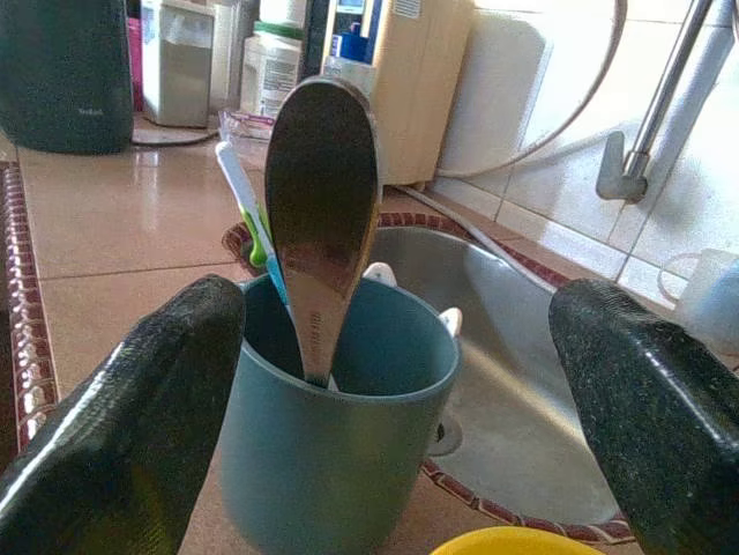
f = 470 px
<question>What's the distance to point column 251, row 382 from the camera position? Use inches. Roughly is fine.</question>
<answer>6 inches.</answer>
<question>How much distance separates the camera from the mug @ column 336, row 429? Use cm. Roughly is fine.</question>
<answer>14 centimeters.</answer>
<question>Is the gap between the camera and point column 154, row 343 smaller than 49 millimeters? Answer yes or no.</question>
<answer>No.</answer>
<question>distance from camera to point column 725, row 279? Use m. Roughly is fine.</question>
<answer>0.41 meters.</answer>
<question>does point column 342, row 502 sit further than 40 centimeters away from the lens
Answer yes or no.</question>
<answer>No.</answer>
